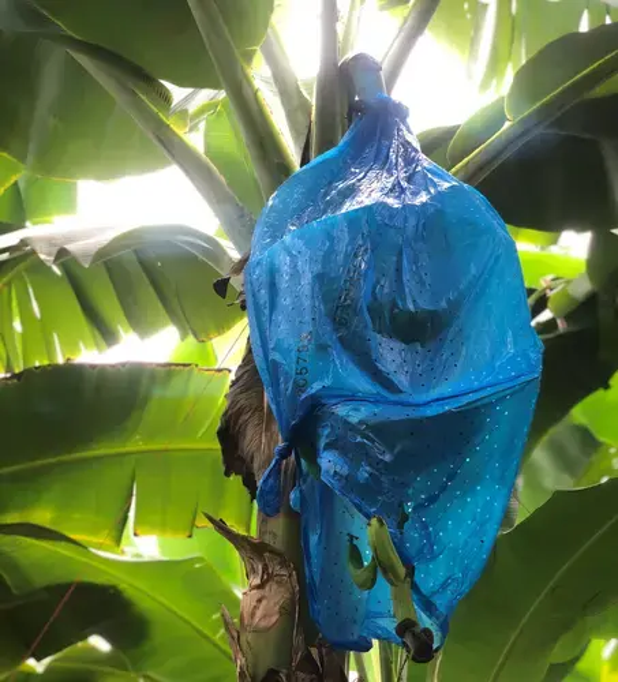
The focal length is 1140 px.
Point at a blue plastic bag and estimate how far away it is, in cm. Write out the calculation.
Location: (389, 370)
Edges: (377, 100), (397, 640)
Size in the image = √((397 - 377)² + (640 - 100)²) = 540 px
True size ≈ 100.0 cm
Distance from the camera = focal length × true size / size in the image = 1140 × 100.0 / 540 = 211.1 cm
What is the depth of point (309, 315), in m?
2.097
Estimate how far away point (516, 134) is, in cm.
281.8
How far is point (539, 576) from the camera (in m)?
2.954
